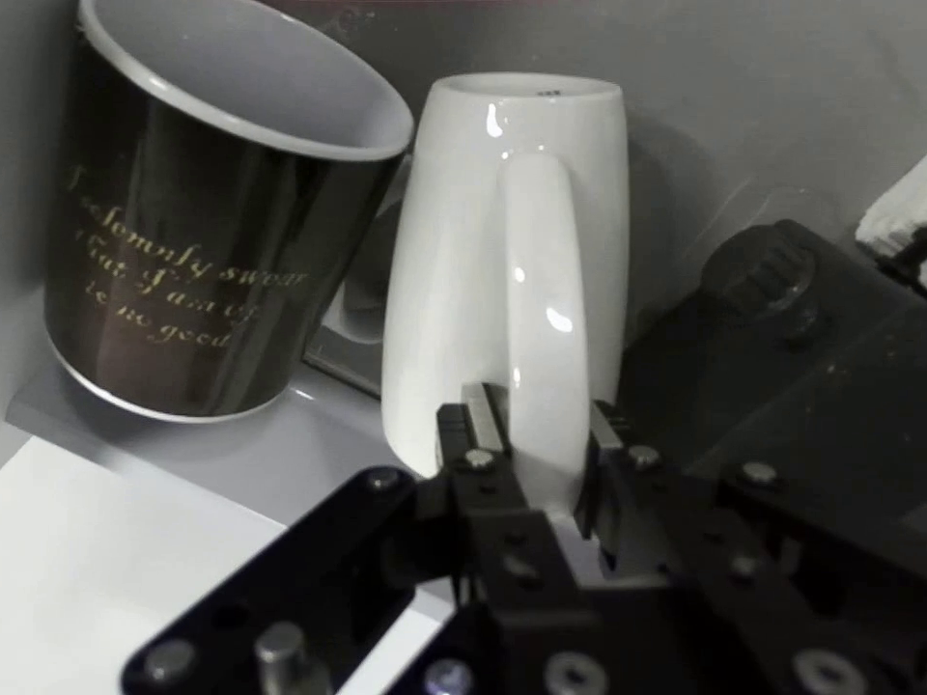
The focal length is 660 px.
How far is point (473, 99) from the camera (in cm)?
15.6
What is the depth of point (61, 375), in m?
0.246
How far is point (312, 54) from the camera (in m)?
0.204
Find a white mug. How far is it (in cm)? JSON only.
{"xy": [543, 288], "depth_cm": 14.0}
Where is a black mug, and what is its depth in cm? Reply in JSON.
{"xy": [238, 133], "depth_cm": 14.1}
